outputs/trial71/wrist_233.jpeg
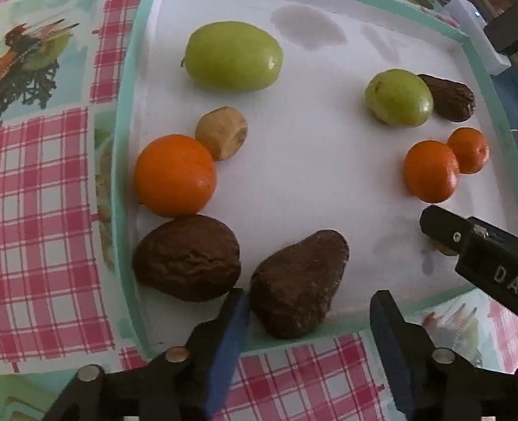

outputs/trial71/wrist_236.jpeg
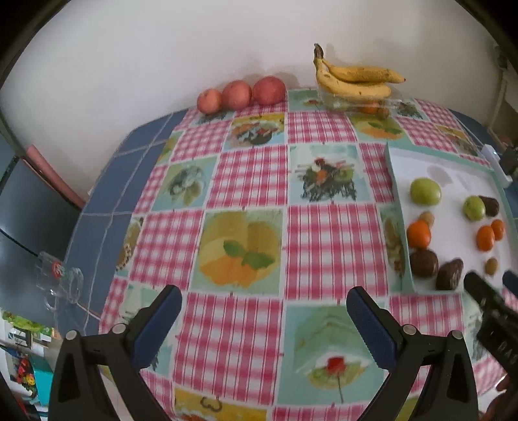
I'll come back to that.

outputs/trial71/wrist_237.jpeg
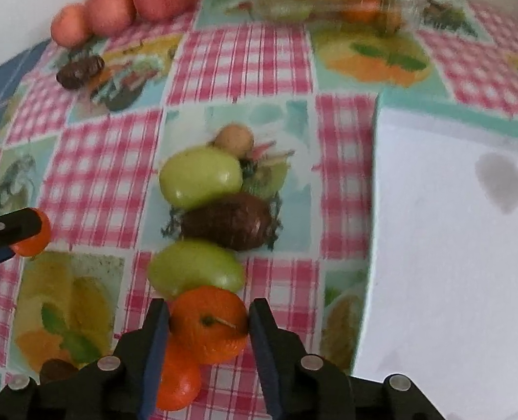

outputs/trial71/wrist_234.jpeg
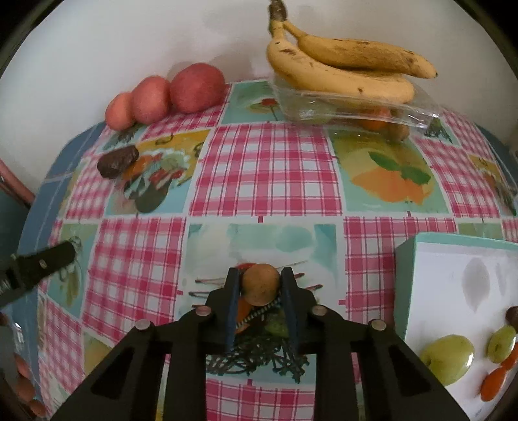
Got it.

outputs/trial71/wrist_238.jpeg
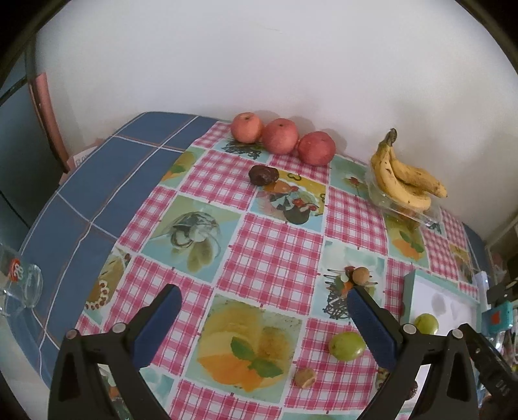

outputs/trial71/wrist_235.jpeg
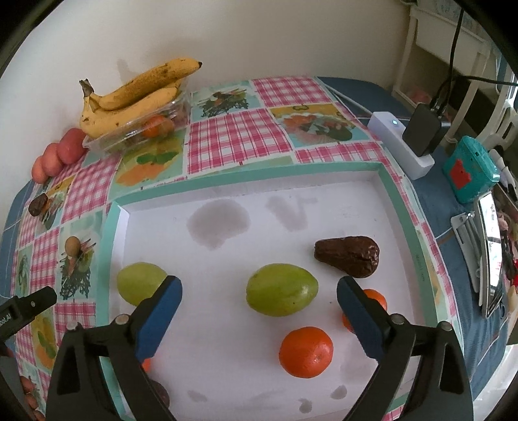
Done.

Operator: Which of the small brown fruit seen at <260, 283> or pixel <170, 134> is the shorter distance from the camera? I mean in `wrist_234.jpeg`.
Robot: The small brown fruit seen at <260, 283>
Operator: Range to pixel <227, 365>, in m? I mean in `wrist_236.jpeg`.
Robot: About 0.180 meters
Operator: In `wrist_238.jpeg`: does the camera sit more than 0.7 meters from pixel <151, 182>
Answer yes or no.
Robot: No
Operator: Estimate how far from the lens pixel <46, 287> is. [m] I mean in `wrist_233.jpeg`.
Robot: About 0.120 meters
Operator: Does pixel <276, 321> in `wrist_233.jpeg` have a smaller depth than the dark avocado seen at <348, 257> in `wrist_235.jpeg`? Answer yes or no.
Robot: Yes
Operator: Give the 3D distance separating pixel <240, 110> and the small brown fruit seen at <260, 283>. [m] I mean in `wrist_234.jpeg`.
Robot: About 0.214 meters
